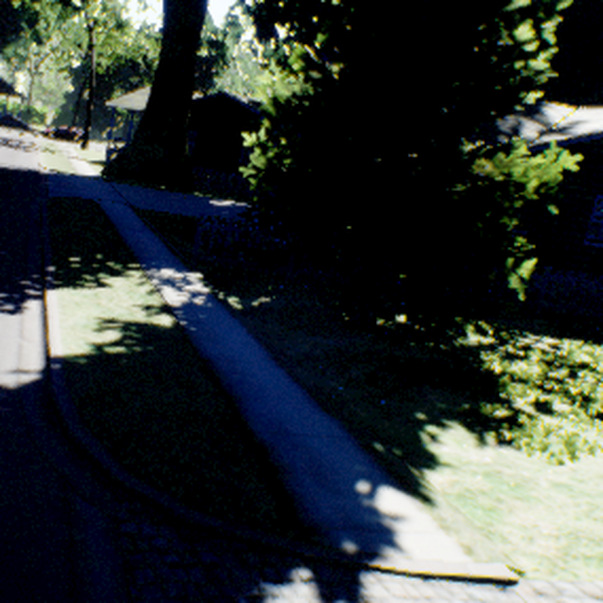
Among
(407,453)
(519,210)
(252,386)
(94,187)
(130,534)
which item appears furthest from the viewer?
(94,187)

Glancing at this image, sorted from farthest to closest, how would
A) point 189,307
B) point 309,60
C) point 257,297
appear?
point 257,297, point 309,60, point 189,307

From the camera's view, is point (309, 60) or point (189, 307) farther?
point (309, 60)

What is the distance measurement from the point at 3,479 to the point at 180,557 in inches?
64.2

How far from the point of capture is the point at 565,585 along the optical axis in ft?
20.6

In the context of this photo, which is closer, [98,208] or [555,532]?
[555,532]

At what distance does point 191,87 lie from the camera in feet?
127

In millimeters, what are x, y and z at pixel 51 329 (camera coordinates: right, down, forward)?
(-3498, 375, 9042)

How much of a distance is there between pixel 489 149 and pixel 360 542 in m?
10.5

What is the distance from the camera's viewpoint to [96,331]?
371 inches

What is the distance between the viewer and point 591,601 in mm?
6118

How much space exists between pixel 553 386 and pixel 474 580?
23.7 ft

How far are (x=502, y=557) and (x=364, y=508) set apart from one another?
115 centimetres

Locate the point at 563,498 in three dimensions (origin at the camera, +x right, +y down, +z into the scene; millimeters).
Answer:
(2686, 2038, 8068)

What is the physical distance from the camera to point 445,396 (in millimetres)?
10661

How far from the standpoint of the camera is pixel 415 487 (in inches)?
280

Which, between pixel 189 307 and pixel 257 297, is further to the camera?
pixel 257 297

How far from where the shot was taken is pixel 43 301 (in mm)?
10643

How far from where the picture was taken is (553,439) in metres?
9.93

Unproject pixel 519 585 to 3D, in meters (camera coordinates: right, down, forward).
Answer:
(1.66, 2.23, 6.07)

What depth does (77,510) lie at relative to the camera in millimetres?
5272

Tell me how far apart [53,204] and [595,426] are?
55.3ft

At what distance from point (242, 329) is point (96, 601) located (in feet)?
23.3
